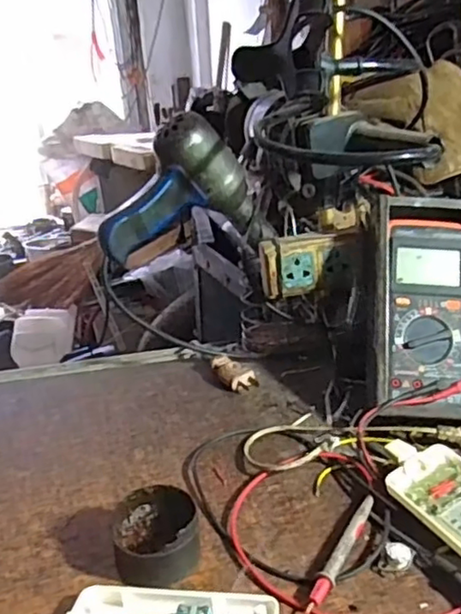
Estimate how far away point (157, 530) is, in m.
0.41
